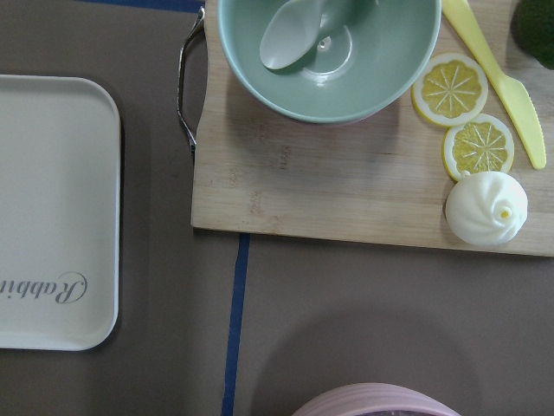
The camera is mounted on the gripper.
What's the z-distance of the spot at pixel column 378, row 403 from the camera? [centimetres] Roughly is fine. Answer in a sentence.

Along the camera's viewing axis, the spot at pixel column 378, row 403 is 28 centimetres out.

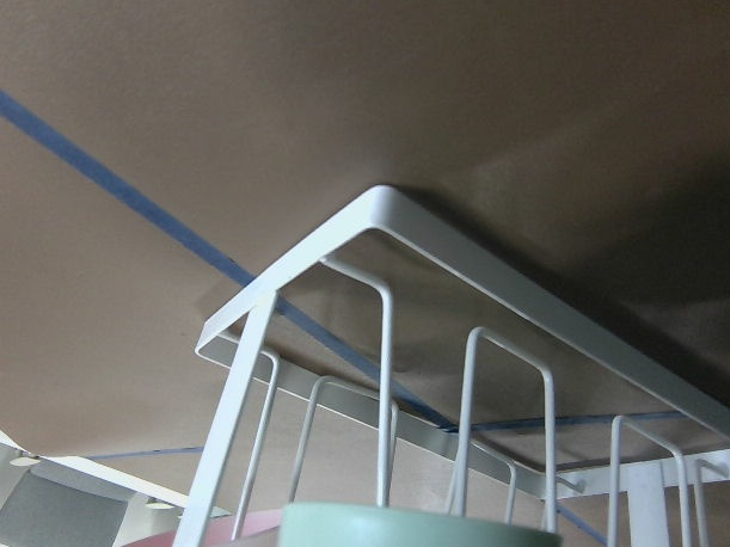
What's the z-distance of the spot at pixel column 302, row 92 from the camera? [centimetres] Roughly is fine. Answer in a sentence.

Along the camera's viewing axis, the spot at pixel column 302, row 92 is 13 centimetres out.

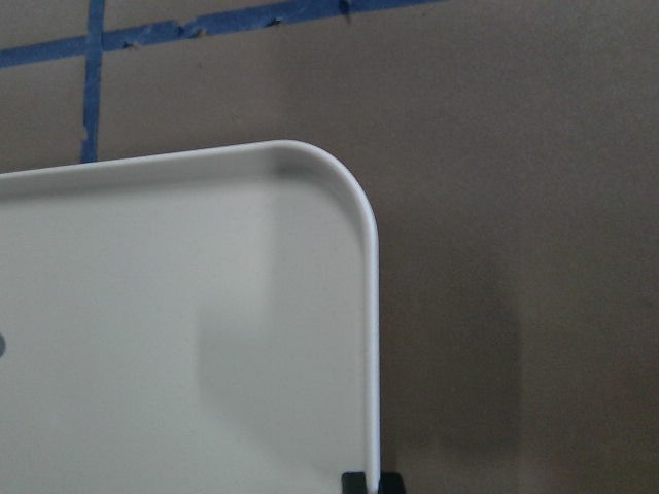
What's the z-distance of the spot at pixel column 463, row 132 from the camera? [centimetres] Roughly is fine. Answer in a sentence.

Along the camera's viewing axis, the spot at pixel column 463, row 132 is 17 centimetres out.

